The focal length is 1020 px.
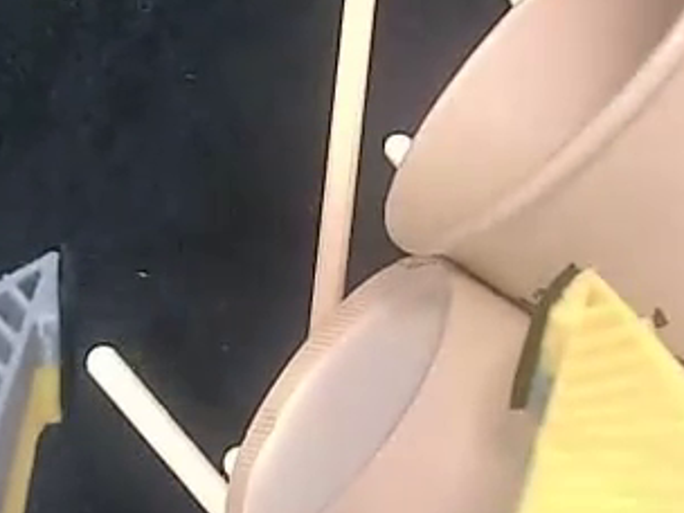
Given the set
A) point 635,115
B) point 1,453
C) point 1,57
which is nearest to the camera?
point 1,453

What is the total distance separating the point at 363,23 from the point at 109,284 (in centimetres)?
6.9

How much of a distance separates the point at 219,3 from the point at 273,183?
35mm

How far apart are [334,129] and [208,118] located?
24mm

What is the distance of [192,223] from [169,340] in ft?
0.072

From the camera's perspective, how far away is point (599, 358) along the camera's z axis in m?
0.117

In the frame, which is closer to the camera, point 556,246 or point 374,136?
point 556,246

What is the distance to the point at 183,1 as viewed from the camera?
7.28 inches

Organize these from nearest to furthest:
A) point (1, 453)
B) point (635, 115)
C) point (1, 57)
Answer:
1. point (1, 453)
2. point (635, 115)
3. point (1, 57)

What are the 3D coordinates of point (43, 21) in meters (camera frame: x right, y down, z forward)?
(-0.054, -0.043, 0.179)

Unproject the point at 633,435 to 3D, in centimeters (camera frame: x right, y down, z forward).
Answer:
(2.7, 1.7, 10.6)

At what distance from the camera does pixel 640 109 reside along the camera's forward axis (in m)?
0.132

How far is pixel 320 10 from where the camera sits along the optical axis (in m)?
0.191

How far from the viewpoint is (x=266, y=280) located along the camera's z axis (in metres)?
0.194

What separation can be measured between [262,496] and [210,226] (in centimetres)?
6.0

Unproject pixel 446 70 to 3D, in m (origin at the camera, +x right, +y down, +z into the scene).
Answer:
(0.020, -0.035, 0.199)

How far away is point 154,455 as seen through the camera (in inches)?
7.55

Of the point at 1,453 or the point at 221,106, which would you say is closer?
the point at 1,453

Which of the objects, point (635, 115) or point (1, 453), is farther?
point (635, 115)

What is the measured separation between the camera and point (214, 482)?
19.5 cm

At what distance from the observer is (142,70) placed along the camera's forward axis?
18.4 cm

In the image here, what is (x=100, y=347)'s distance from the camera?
0.614 feet
